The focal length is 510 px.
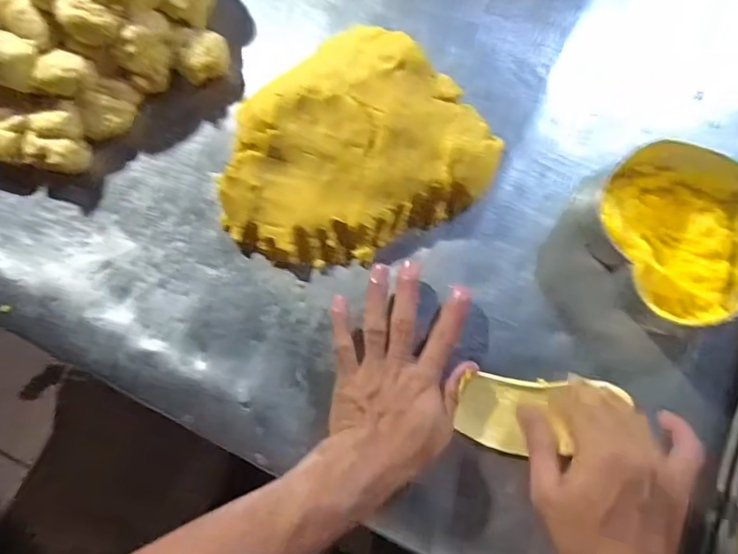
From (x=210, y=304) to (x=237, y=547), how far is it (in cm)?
23.6

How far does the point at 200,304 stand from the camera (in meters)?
0.49

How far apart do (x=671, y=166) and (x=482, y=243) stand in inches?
7.53

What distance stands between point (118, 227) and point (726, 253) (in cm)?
58.4

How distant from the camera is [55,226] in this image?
494 millimetres

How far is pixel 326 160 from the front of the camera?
464 millimetres

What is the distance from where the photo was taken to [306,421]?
0.45 metres

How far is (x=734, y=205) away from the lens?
469 mm

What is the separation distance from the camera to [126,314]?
481 millimetres

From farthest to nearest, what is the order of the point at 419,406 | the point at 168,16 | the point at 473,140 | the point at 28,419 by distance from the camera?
the point at 28,419 → the point at 168,16 → the point at 473,140 → the point at 419,406

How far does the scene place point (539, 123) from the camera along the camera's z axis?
51.3cm

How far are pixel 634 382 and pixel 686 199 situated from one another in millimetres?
180

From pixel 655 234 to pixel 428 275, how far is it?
213 mm

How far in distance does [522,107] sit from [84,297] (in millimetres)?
471

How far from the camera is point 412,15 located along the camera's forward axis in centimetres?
53.9

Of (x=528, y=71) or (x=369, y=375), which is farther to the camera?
(x=528, y=71)

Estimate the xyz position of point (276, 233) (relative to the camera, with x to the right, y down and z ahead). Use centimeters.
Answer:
(-8.6, -4.1, 47.2)

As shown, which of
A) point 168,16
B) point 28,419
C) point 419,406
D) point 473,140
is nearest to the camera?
point 419,406

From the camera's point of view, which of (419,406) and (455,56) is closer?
(419,406)

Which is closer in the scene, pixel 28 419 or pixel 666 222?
pixel 666 222

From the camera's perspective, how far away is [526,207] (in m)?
0.48

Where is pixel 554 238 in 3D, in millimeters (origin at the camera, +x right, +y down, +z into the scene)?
(177, -37, 477)

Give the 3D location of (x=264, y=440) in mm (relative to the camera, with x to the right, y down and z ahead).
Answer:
(-90, 142, 447)
